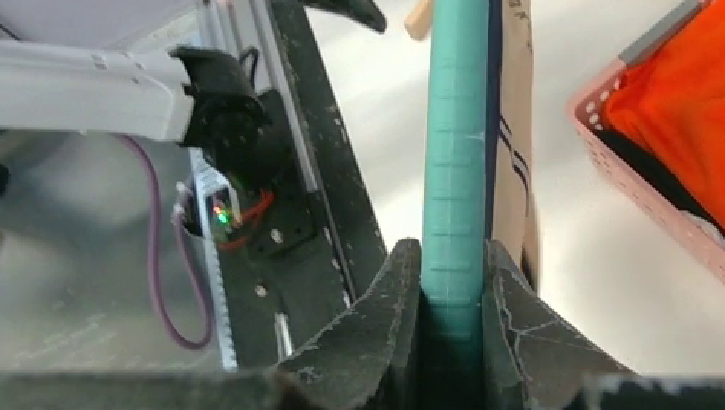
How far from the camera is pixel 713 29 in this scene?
463 mm

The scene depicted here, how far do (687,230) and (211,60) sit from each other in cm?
41.3

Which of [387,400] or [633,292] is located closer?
[387,400]

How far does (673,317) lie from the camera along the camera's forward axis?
1.532 ft

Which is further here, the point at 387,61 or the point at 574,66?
the point at 387,61

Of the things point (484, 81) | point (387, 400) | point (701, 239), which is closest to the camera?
point (387, 400)

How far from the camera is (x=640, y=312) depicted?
1.572 ft

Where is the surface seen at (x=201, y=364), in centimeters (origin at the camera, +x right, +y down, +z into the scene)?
(-14.1, 14.3, 62.6)

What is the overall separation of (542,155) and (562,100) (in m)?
0.06

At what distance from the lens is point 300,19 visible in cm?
80.6

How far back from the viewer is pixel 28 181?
841 millimetres

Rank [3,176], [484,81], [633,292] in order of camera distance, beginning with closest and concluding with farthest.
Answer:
[484,81], [633,292], [3,176]

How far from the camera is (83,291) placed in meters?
0.72

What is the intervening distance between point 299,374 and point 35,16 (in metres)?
0.89

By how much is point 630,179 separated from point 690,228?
57 mm

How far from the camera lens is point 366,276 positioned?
60.1 centimetres

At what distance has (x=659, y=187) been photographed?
45.1 centimetres

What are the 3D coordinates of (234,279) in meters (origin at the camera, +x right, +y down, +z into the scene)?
(-0.116, 0.069, 0.650)

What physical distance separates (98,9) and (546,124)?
584 mm

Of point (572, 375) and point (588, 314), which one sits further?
point (588, 314)

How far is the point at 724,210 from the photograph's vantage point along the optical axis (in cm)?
39.8

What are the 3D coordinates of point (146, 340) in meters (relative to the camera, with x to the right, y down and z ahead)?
(-0.199, 0.126, 0.663)

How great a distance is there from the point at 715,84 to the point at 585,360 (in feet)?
1.44
